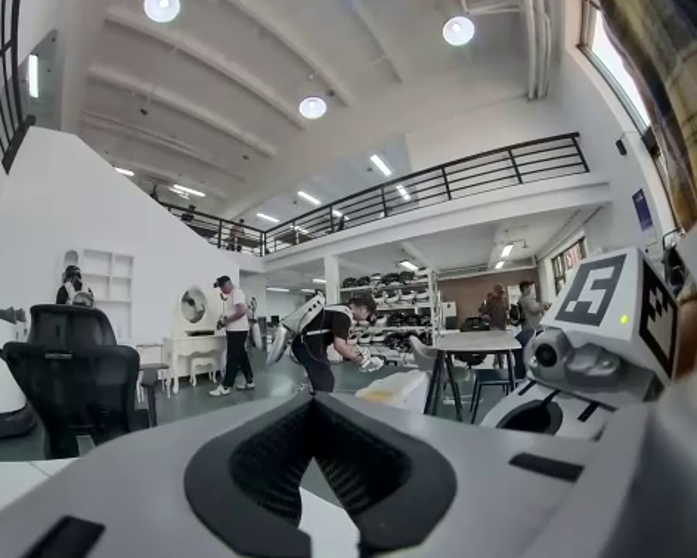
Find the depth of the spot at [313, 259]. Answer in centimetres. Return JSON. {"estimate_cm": 494.6}
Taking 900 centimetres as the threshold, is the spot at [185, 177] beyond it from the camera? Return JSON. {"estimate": false}
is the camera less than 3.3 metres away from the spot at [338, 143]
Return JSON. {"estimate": false}
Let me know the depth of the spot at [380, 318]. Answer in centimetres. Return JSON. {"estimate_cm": 431.4}
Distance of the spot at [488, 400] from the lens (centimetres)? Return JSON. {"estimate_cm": 235.5}
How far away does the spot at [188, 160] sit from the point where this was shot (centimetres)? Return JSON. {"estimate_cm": 489.8}
